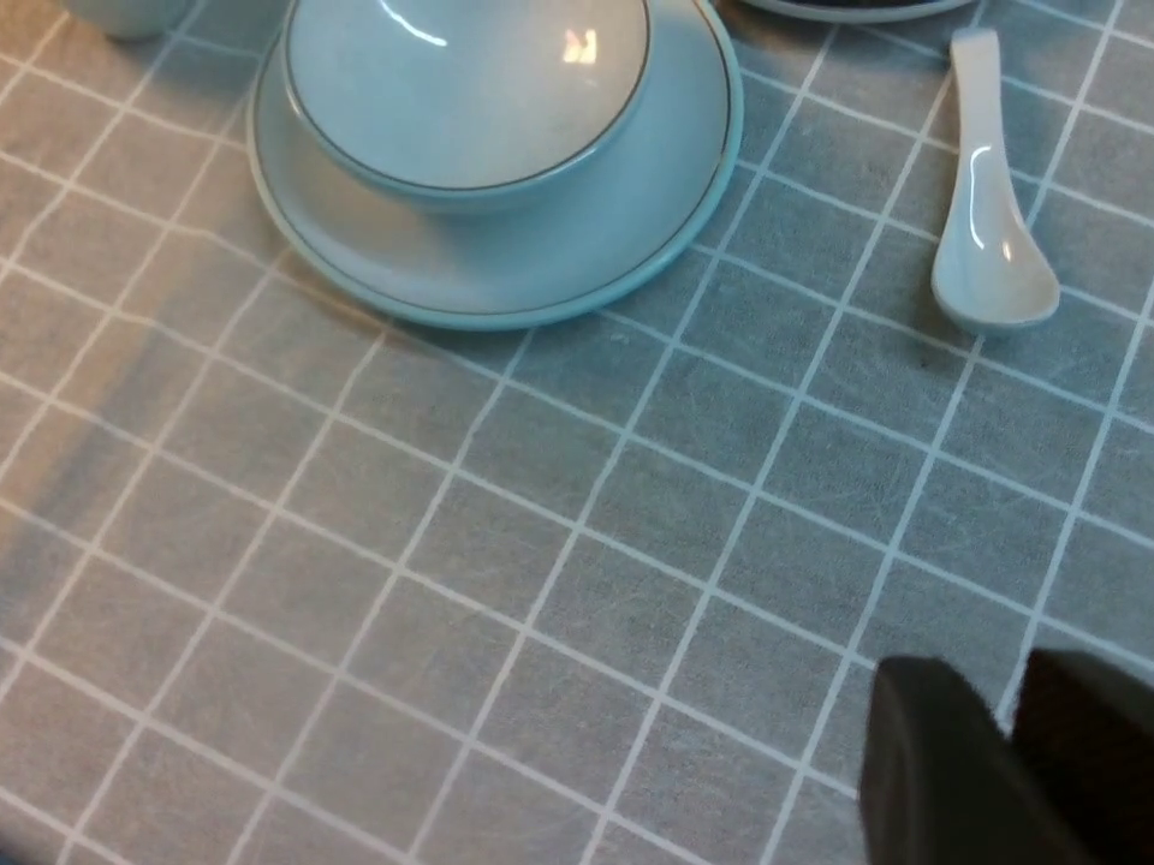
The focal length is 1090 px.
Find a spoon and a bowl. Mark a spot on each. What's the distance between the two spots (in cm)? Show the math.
Spoon: at (994, 280), depth: about 38.0 cm
Bowl: at (460, 97), depth: about 37.2 cm
Gap across the image: about 19.4 cm
Depth gap = 38.0 - 37.2 = 0.8 cm
Total distance = sqrt(gap across the image^2 + depth gap^2) = sqrt(19.4^2 + 0.8^2) = 19.4 cm
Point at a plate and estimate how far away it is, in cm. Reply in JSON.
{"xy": [509, 268], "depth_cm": 39.0}
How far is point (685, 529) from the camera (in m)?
0.366
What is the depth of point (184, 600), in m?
0.364
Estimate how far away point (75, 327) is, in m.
0.401
